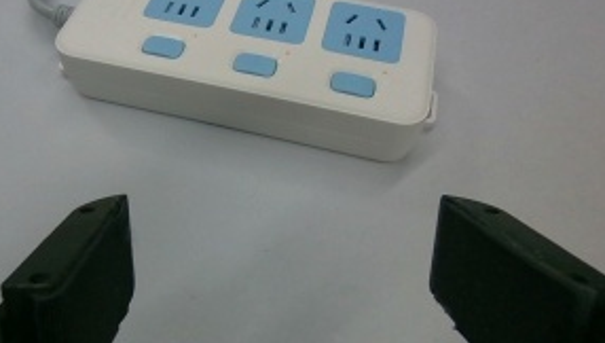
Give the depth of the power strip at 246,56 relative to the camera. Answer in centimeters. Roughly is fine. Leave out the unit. 20
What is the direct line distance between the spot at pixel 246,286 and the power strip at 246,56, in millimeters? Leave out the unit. 98
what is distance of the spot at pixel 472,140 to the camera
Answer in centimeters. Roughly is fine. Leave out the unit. 22
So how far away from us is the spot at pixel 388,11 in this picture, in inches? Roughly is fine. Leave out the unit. 9
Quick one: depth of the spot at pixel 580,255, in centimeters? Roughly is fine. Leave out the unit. 20
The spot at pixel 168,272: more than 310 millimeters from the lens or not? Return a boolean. false
